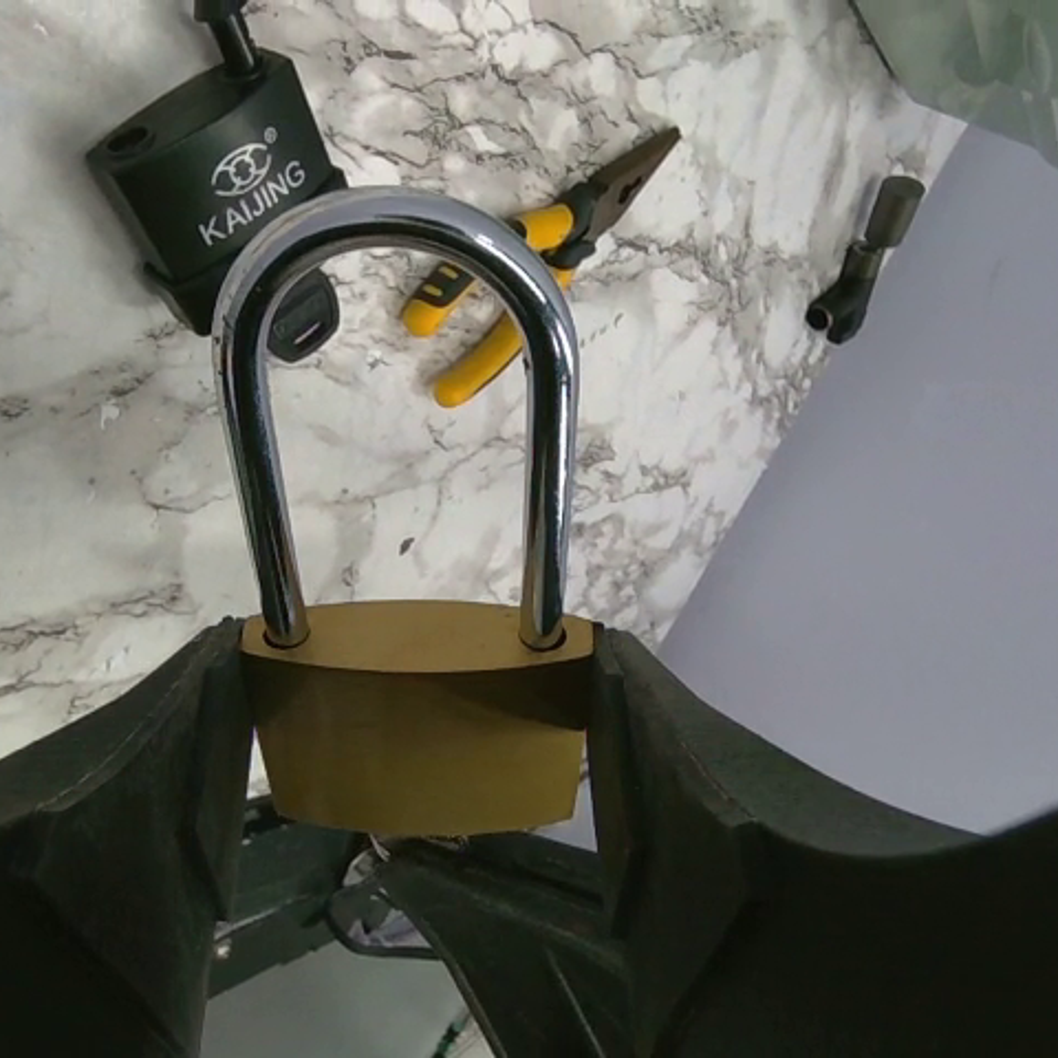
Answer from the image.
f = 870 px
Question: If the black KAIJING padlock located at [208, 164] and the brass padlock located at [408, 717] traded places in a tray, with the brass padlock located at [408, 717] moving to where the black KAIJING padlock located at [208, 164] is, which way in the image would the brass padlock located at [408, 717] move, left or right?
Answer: Left.

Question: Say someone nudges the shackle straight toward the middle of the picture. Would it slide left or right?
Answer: Right.

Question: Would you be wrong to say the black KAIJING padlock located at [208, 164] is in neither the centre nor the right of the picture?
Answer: No.

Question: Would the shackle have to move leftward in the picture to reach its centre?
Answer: No.

